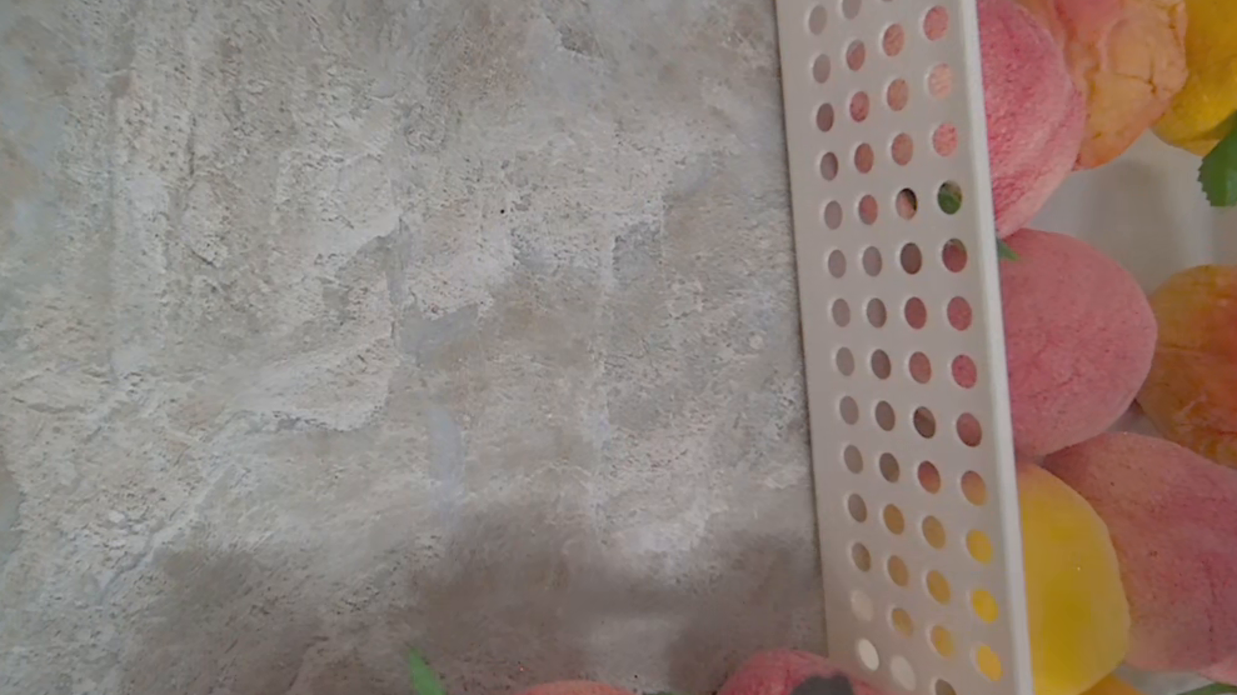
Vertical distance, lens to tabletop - 23.2 centimetres
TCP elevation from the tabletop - 14.2 centimetres
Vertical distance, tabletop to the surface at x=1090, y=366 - 6.7 centimetres
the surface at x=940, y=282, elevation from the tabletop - 6.2 centimetres
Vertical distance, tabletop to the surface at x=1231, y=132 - 3.9 centimetres
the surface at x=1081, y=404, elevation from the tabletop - 6.2 centimetres
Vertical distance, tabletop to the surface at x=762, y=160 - 0.0 centimetres
